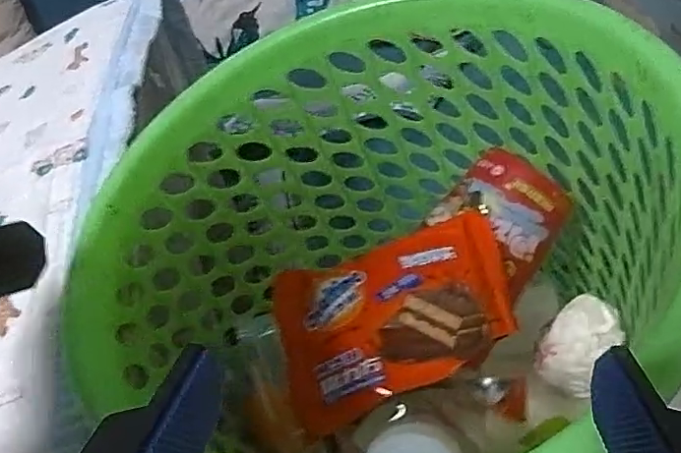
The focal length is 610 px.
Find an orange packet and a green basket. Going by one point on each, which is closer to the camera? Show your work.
Orange packet: at (376, 326), depth ≈ 25.2 cm
Green basket: at (321, 141), depth ≈ 35.2 cm
Depths: 25.2 < 35.2
Answer: orange packet
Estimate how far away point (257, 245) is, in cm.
34.7
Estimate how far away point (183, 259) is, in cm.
29.6
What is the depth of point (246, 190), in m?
0.335
